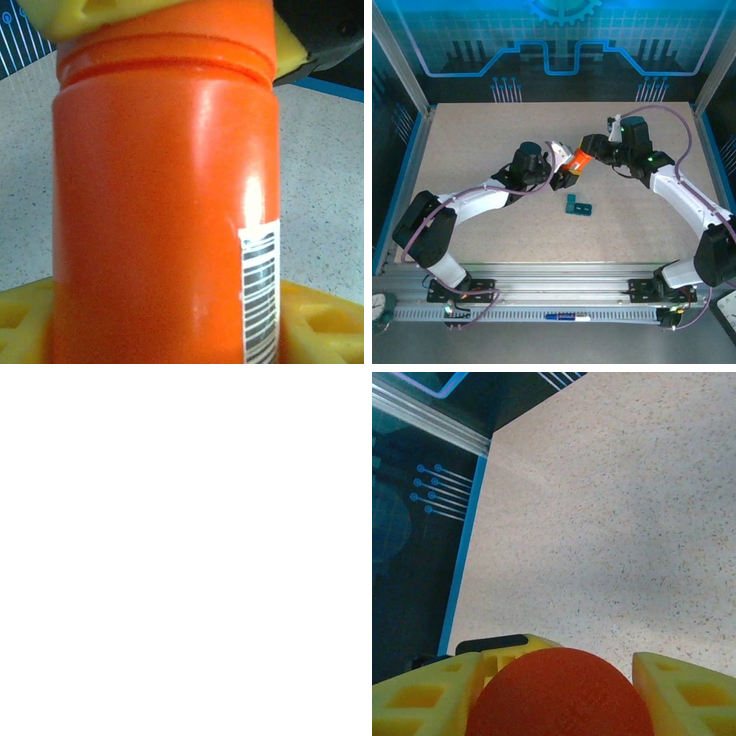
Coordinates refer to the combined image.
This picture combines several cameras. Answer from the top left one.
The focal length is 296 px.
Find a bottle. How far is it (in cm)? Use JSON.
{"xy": [161, 197], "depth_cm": 4.8}
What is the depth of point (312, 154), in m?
0.403
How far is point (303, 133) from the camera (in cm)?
43.4
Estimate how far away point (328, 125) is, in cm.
44.8
